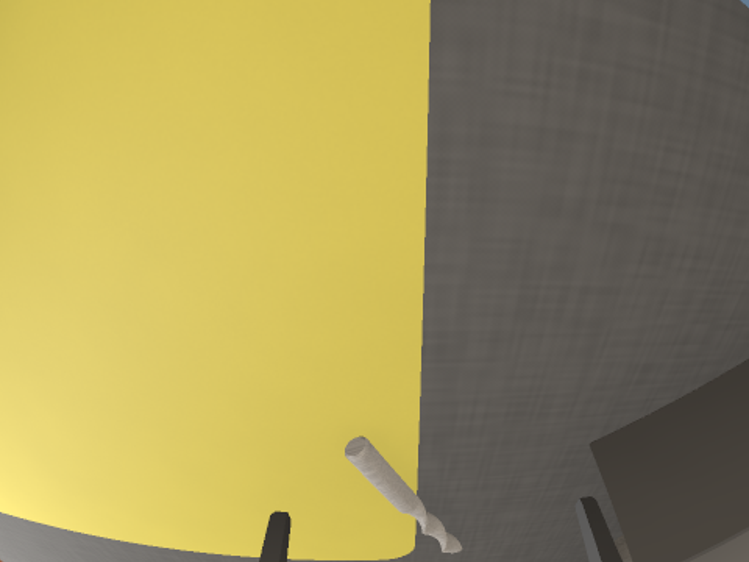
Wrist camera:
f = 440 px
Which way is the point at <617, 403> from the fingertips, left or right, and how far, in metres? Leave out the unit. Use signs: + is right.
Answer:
0.046
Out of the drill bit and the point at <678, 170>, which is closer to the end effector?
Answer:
drill bit
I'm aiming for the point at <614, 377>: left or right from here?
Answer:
right
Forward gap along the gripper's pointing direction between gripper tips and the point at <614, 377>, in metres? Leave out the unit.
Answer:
0.006
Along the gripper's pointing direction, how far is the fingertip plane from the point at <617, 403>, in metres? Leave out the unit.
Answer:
0.006
